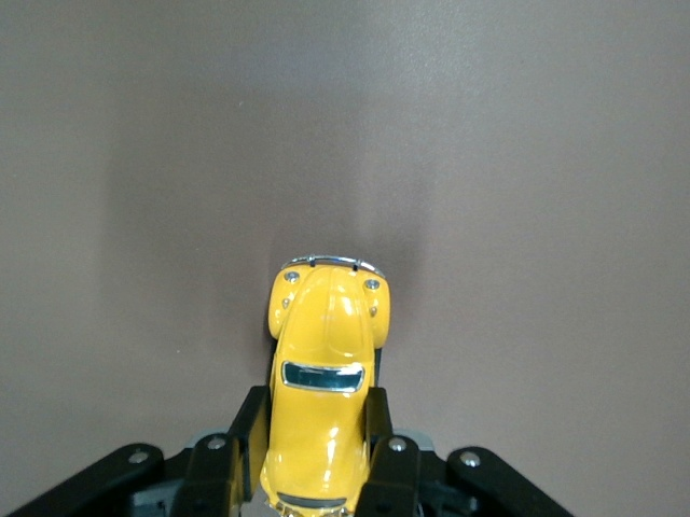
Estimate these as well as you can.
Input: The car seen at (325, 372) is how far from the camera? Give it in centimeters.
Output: 14.1 cm
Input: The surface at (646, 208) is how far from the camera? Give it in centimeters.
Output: 18.7 cm
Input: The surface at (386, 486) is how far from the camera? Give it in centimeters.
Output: 9.2 cm
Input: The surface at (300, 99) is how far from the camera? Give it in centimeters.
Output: 17.8 cm
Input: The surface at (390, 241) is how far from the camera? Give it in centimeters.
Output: 18.2 cm
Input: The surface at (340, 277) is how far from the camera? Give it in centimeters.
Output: 15.2 cm
